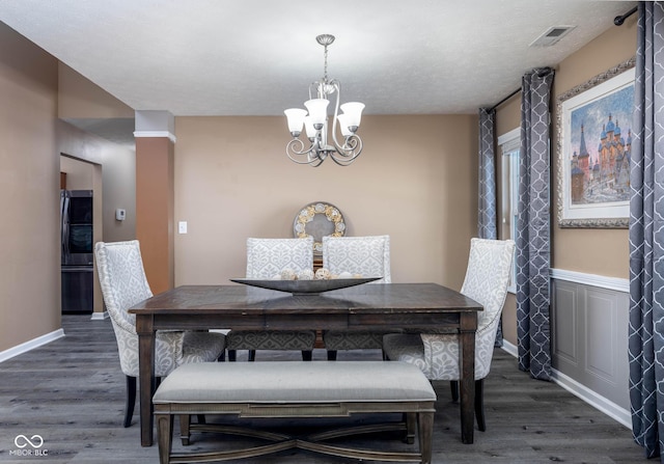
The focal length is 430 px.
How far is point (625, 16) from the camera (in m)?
2.41
